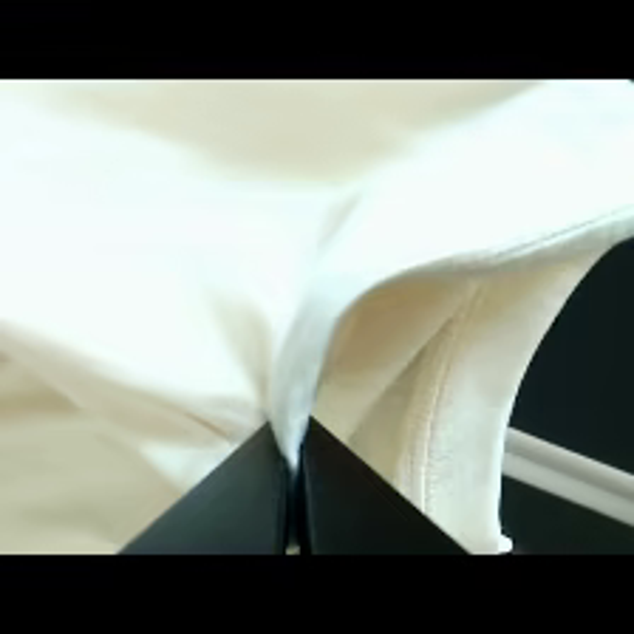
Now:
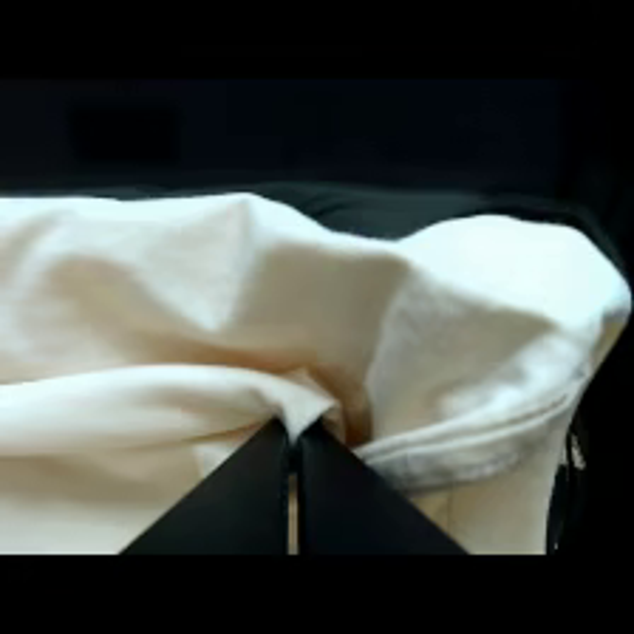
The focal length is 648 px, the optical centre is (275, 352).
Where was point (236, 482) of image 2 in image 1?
on the gripper
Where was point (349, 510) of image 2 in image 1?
on the gripper
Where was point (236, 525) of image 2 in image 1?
on the gripper
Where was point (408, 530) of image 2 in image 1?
on the gripper
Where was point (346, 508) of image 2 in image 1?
on the gripper
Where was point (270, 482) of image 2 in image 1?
on the gripper
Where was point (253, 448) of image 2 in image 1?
on the gripper
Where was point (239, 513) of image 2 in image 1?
on the gripper
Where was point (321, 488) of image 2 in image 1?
on the gripper
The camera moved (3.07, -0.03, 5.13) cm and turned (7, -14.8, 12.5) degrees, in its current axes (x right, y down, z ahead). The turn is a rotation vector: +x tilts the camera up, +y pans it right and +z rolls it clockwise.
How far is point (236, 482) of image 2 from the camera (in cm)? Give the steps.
Match in image 1: it moves with the camera, so can't triangulate
Depth by eye ≈ 12.1 cm
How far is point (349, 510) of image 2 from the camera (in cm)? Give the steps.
Match in image 1: it moves with the camera, so can't triangulate
Depth by eye ≈ 11.1 cm
